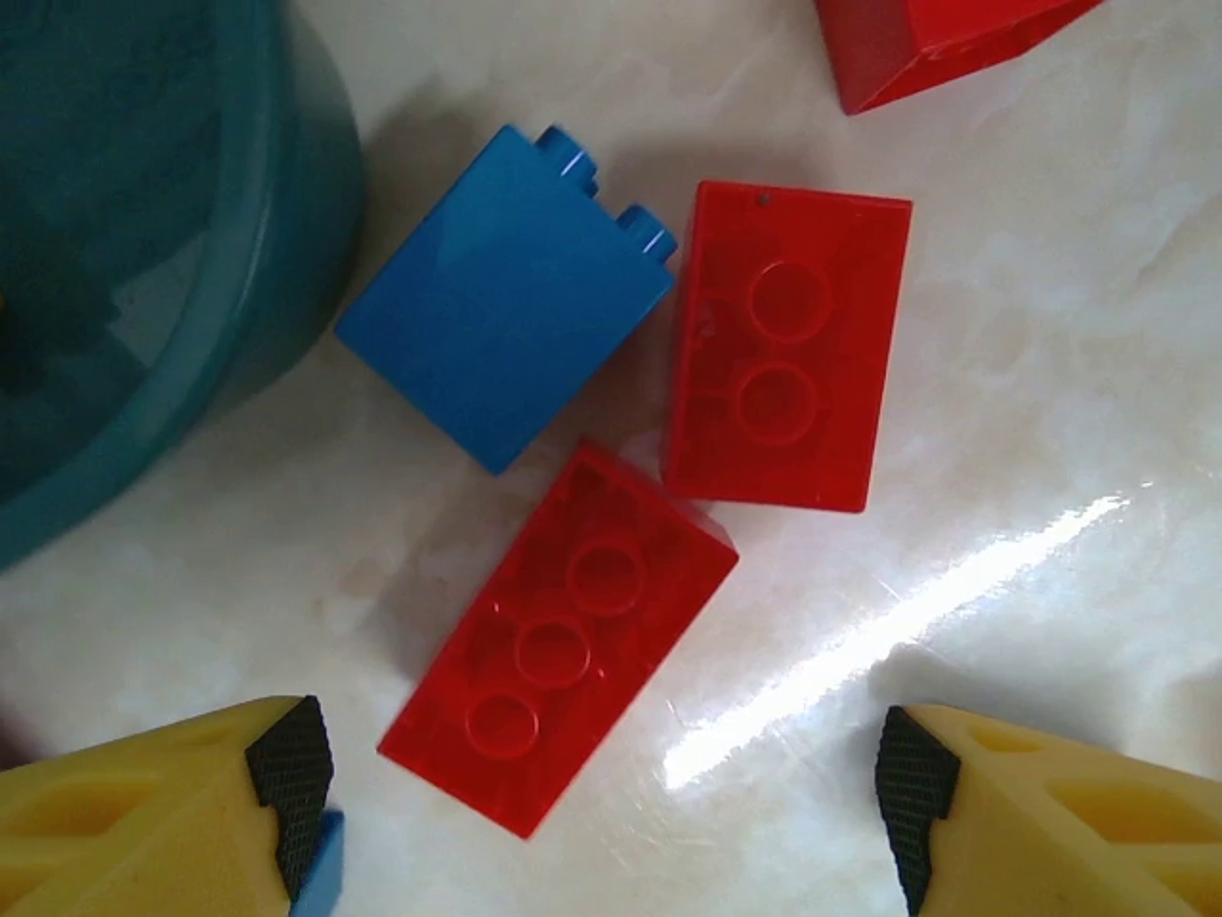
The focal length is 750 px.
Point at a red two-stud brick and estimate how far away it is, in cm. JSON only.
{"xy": [785, 346], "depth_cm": 11.5}
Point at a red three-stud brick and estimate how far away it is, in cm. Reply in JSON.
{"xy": [566, 642], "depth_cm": 12.7}
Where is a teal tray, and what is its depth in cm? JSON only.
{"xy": [247, 285], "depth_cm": 7.3}
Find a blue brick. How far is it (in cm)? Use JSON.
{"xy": [505, 297], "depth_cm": 10.5}
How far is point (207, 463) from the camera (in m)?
0.143
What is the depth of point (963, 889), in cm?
7.4
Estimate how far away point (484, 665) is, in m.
0.128
